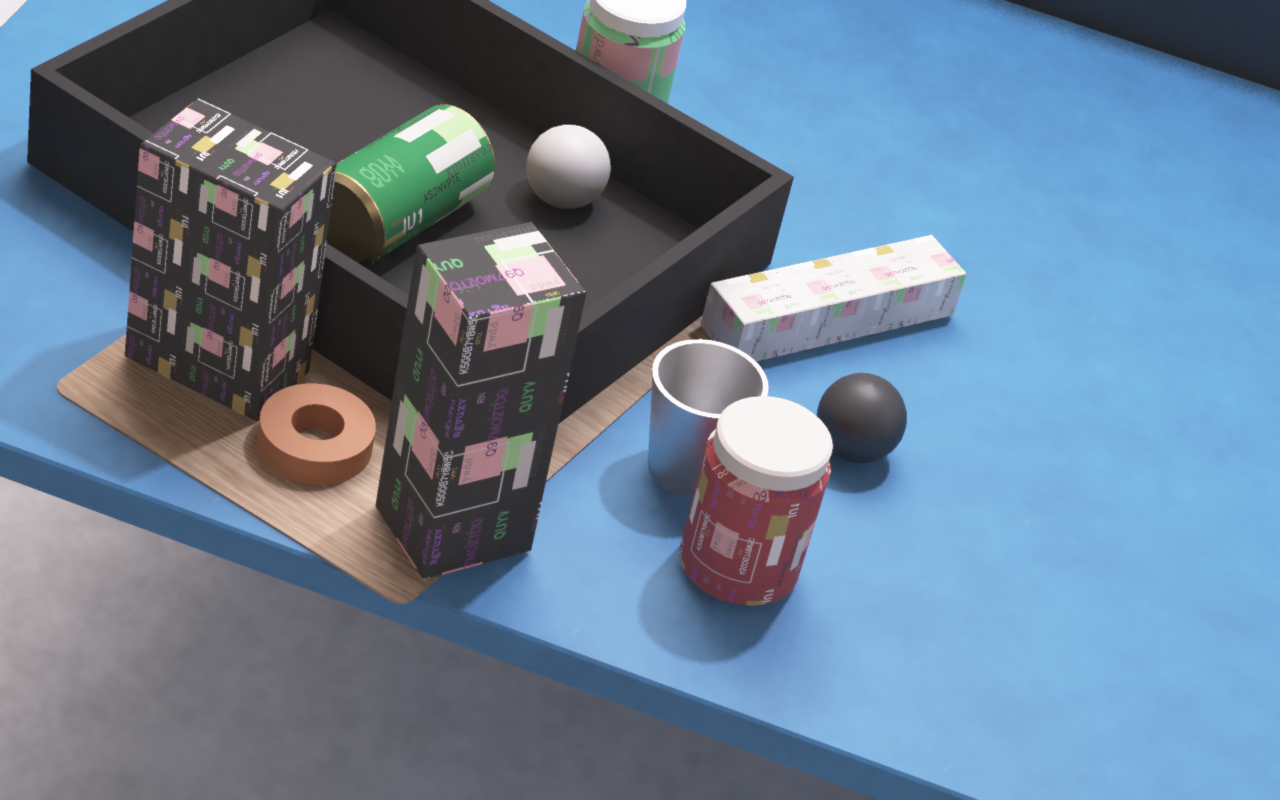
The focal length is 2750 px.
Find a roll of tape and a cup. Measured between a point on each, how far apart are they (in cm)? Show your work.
Roll of tape: pixel (311, 453), depth ≈ 162.3 cm
Cup: pixel (694, 405), depth ≈ 170.4 cm
Offset across the image ≈ 22.9 cm
Depth offset = 170.4 - 162.3 = 8.1 cm
Straight-line distance = sqrt(offset across the image^2 + depth offset^2) = sqrt(22.9^2 + 8.1^2) = 24.3 cm
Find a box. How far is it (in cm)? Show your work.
Position in the image: (227, 257)
Edge pixels: (206, 396), (243, 120)
Size in the image = sqrt((243 - 206)^2 + (396 - 120)^2) = 278 px
True size ≈ 17.5 cm
Depth = focal length * true size / size in the image = 2750 * 17.5 / 278 = 173.1 cm
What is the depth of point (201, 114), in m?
1.611
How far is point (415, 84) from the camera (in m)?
1.950
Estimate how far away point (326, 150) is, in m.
1.874
